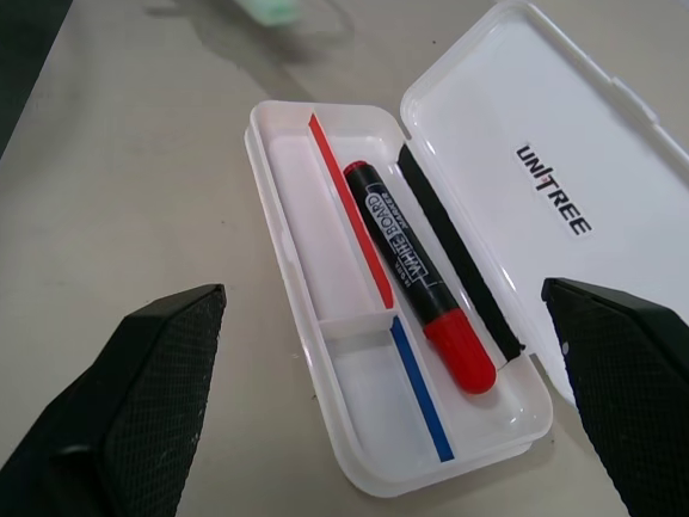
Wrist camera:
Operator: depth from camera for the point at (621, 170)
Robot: 18.9 cm
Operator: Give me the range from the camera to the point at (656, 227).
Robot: 17.9 cm
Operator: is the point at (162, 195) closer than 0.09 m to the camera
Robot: No
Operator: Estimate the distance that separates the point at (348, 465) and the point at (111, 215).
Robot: 14.3 cm
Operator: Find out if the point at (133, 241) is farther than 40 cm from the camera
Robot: No
